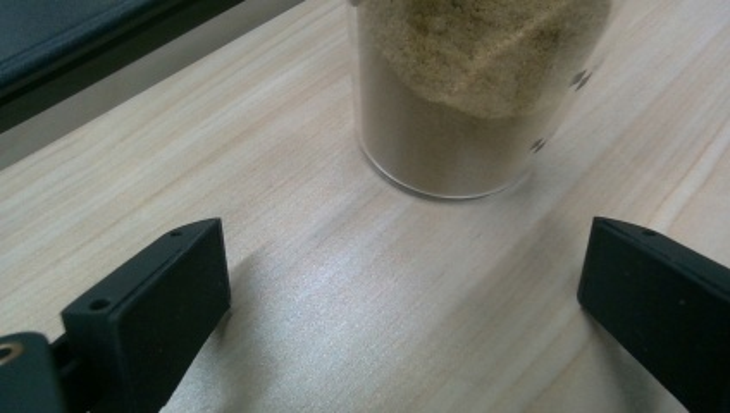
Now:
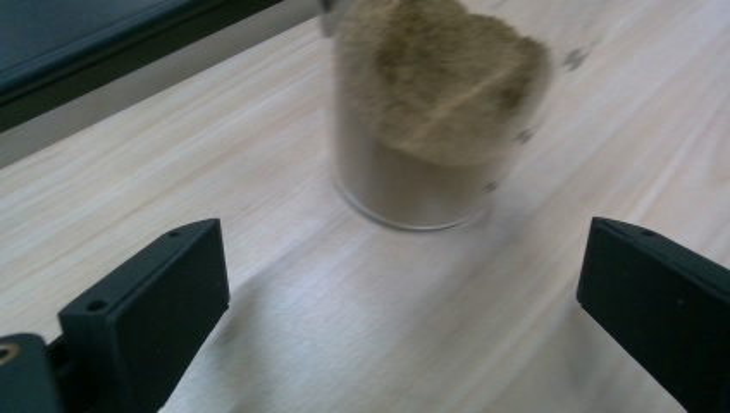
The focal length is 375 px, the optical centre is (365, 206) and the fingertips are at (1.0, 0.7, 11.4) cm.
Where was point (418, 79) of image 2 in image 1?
[453, 28]
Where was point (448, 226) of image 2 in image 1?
[490, 193]
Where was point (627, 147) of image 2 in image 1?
[684, 100]
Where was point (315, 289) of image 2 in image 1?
[350, 267]
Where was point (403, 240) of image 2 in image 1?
[441, 211]
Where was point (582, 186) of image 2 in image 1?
[635, 145]
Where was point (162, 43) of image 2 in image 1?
[176, 23]
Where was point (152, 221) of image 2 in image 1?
[175, 203]
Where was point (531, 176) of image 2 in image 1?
[575, 138]
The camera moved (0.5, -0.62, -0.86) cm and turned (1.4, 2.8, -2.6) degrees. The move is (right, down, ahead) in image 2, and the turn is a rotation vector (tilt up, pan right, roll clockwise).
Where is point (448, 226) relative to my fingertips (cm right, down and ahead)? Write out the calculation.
Same point in image 1: (490, 193)
Lens distortion: small
Without the rotation = (490, 193) rotated by (-1.4, -2.8, 2.6) degrees = (470, 207)
Parallax in x = 470 - 448 = 22 px
Pixels from centre = 470 - 365 = 105 px
Depth = (focal length * move right - pixels from centre * move ahead) / parallax = (375 * 0.5 - 105 * (-0.86)) / 22 = (187.5 - (-90.3)) / 22 = 277.8 / 22 = 12.6 cm
Right of the camera = (x - centre x) * depth / focal length = (448 - 365) * 12.6 / 375 = 2.8 cm
Down from the camera = (y - centre y) * depth / focal length = (226 - 206) * 12.6 / 375 = 0.7 cm
From the fingertips = (right, down, depth) - fingertips = (2.8, 0.7, 12.6) - (1.0, 0.7, 11.4) = (1.8, 0.0, 1.2) cm
Between the fingers? maybe
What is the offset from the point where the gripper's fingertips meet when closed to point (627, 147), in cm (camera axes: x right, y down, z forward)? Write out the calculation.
Same point in image 1: (684, 100)
Lens distortion: small
Without the rotation = (684, 100) rotated by (-1.4, -2.8, 2.6) degrees = (656, 127)
Parallax in x = 656 - 627 = 29 px
Pixels from centre = 656 - 365 = 291 px
Depth = (focal length * move right - pixels from centre * move ahead) / parallax = (375 * 0.5 - 291 * (-0.86)) / 29 = (187.5 - (-250.26)) / 29 = 437.76 / 29 = 15.1 cm
Right of the camera ≈ 10.7 cm
Down from the camera ≈ -2.4 cm
From the fingertips = (right, down, depth) - fingertips = (10.7, -2.4, 15.1) - (1.0, 0.7, 11.4) = (9.7, -3.1, 3.7) cm
Between the fingers? no
